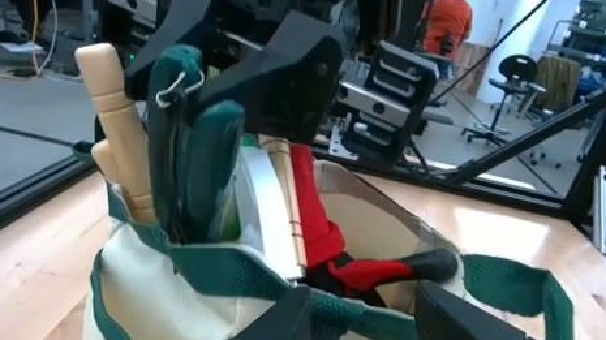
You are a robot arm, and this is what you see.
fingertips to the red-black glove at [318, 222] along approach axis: 142 mm
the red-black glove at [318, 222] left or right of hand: left
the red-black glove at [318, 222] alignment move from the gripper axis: left: 12 mm, down: 29 mm
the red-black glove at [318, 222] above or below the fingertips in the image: above
